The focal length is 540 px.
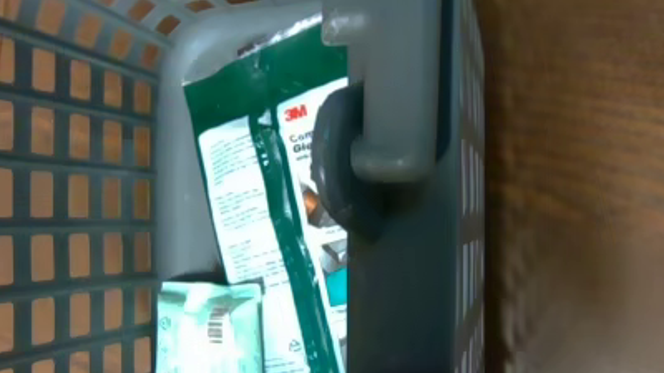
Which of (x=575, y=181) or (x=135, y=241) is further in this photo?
(x=135, y=241)

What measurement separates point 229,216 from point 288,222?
4.2 cm

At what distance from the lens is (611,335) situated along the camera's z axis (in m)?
0.301

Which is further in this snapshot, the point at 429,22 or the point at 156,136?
the point at 156,136

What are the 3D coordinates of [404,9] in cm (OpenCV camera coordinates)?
(1.0, -2.4, 7.4)

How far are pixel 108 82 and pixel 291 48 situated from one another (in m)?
0.110

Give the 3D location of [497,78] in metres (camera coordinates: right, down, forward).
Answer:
(0.105, -0.068, 0.339)

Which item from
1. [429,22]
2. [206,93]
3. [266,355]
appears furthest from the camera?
[206,93]

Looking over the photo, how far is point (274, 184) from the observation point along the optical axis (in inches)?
13.47

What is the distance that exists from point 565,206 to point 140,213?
27.0cm

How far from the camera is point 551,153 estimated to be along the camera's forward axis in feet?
1.057

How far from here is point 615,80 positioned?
31.0 cm

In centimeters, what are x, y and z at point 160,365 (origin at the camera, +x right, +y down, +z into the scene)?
(-11.2, 11.9, 36.0)

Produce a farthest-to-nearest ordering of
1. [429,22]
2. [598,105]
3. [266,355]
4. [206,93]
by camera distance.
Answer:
1. [206,93]
2. [266,355]
3. [598,105]
4. [429,22]

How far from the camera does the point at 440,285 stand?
7.5cm

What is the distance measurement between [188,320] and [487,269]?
0.195 meters

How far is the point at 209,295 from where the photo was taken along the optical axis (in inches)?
13.91

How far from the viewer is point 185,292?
361mm

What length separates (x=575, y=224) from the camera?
12.35 inches

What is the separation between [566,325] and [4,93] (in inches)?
12.89

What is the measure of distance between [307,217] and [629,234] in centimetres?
19.3

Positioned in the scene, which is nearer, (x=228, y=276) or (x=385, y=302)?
(x=385, y=302)

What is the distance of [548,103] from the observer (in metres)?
0.325
